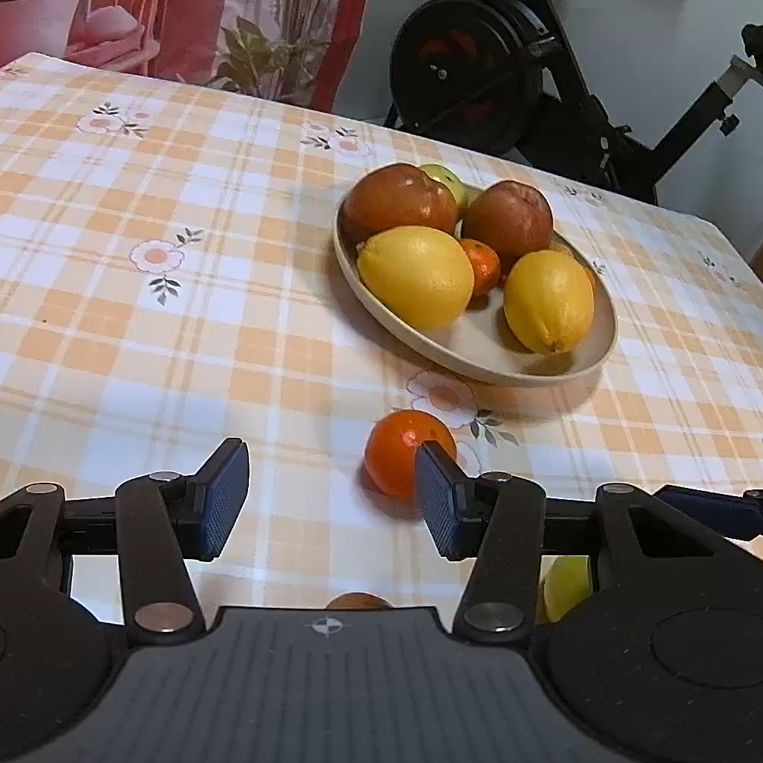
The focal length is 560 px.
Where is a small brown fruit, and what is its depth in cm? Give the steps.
Pixel: (392, 195)
Endpoints: (341, 206), (453, 196)
Apparent size = sqrt((453 - 341)^2 + (206 - 196)^2) = 112 px
Physical size ≈ 6.8 cm
Depth = focal length * physical size / apparent size = 560 * 6.8 / 112 = 34.0 cm
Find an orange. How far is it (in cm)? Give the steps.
Pixel: (400, 432)
Endpoints: (373, 482), (438, 419)
Apparent size = sqrt((438 - 373)^2 + (482 - 419)^2) = 91 px
Physical size ≈ 3.8 cm
Depth = focal length * physical size / apparent size = 560 * 3.8 / 91 = 23.4 cm
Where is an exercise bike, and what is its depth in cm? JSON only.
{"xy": [471, 60], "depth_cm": 132.1}
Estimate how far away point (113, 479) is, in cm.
21.0
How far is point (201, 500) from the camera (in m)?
0.104
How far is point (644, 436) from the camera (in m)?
0.301
